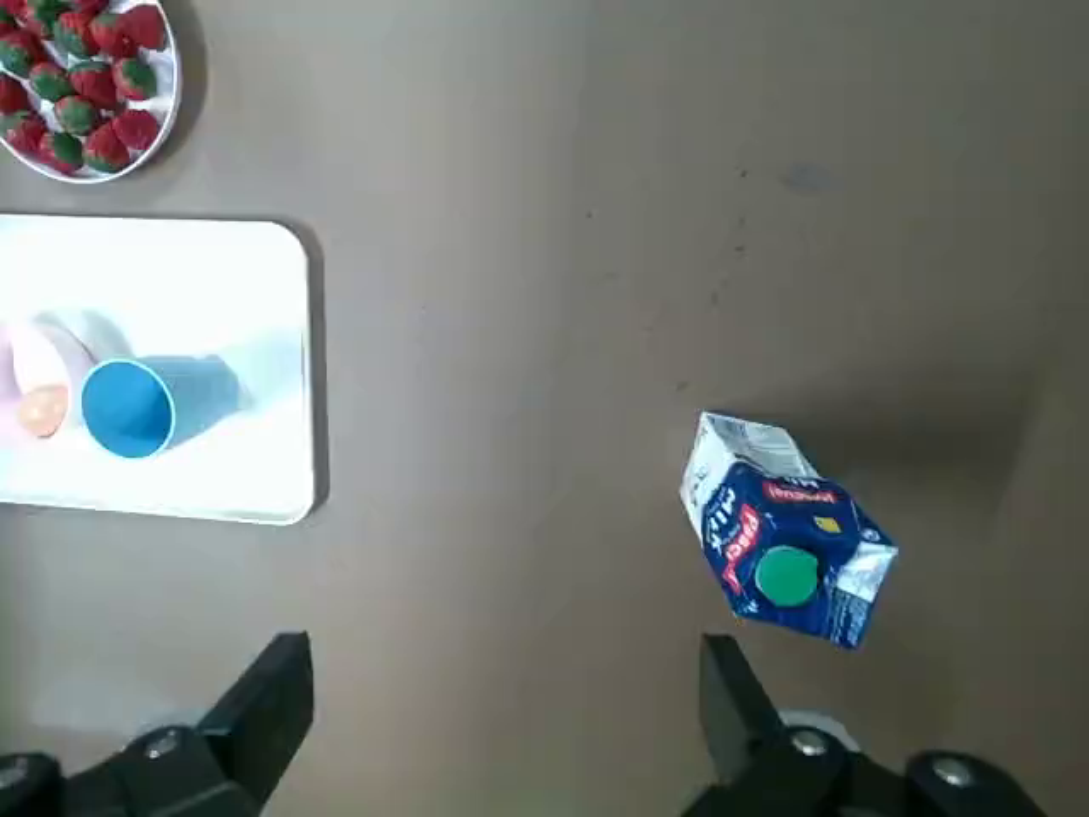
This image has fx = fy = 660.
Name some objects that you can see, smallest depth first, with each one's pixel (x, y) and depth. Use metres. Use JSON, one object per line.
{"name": "blue milk carton", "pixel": [785, 543], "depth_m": 0.364}
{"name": "red strawberry", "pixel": [108, 31], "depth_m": 0.504}
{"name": "red strawberry", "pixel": [72, 29], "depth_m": 0.506}
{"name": "red strawberry", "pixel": [133, 79], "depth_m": 0.513}
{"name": "red strawberry", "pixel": [94, 80], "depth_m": 0.514}
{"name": "red strawberry", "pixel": [77, 114], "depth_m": 0.517}
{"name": "white plate", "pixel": [167, 65], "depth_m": 0.522}
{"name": "red strawberry", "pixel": [136, 130], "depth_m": 0.525}
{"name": "red strawberry", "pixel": [62, 152], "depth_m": 0.528}
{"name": "red strawberry", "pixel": [104, 152], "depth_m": 0.529}
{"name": "blue plastic cup", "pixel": [143, 407], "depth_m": 0.541}
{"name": "white tray", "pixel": [233, 290], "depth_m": 0.558}

